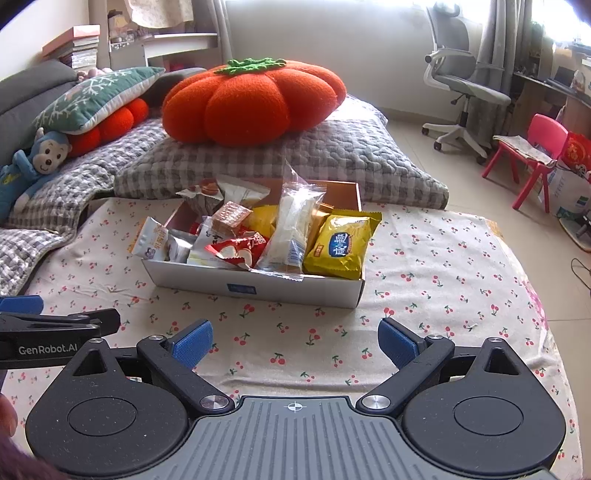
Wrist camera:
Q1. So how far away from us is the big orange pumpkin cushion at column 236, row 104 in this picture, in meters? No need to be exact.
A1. 0.37 m

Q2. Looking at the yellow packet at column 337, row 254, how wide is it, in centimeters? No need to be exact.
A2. 5 cm

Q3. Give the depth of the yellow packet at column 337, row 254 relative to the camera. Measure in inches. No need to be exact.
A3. 10 in

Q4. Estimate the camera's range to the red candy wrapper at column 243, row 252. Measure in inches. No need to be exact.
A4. 11 in

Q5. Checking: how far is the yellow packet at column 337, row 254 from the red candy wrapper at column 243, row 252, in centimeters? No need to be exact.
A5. 9 cm

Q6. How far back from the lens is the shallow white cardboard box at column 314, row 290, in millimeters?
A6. 274 mm

